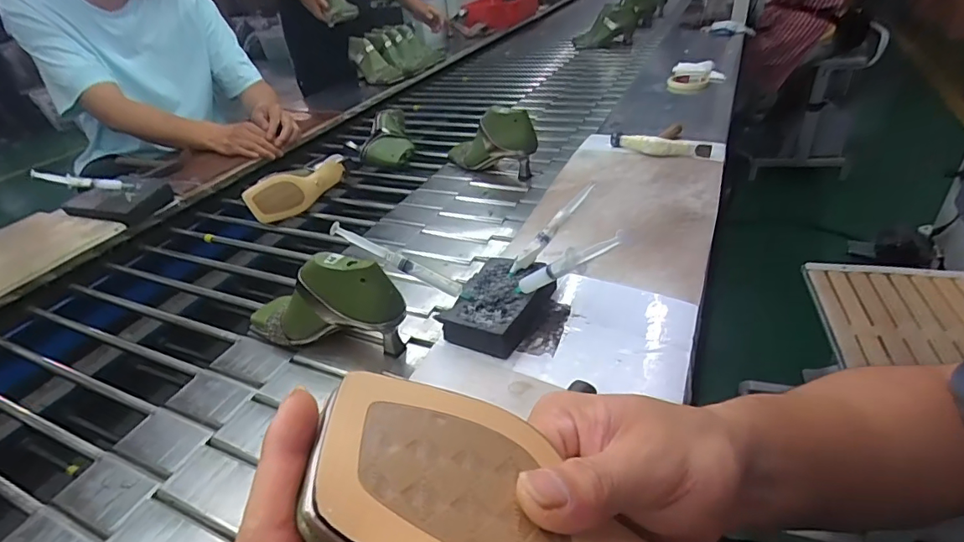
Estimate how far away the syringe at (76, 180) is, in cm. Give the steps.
Endpoints: (29, 175), (136, 187)
Real size ≈ 20.2 cm
Apparent size = √((136 − 29)² + (187 − 175)²) = 108 px
Focal length ≈ 500 px
Depth = focal length × real size / apparent size = 500 × 20.2 / 108 = 93.5 cm
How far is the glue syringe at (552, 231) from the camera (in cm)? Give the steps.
Endpoints: (592, 183), (512, 274)
Real size ≈ 13.9 cm
Apparent size = √((592 − 512)² + (274 − 183)²) = 121 px
Depth = focal length × real size / apparent size = 500 × 13.9 / 121 = 57.4 cm
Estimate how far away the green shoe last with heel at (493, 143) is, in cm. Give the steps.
Endpoints: (447, 156), (531, 174)
Real size ≈ 17.2 cm
Apparent size = √((531 − 447)² + (174 − 156)²) = 86 px
Depth = focal length × real size / apparent size = 500 × 17.2 / 86 = 100.0 cm
